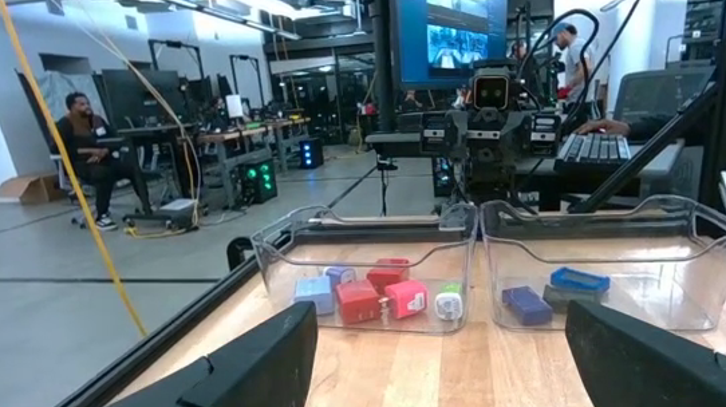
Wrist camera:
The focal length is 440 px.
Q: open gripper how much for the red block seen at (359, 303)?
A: roughly 4.7 cm
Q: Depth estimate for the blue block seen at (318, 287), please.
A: roughly 48.2 cm
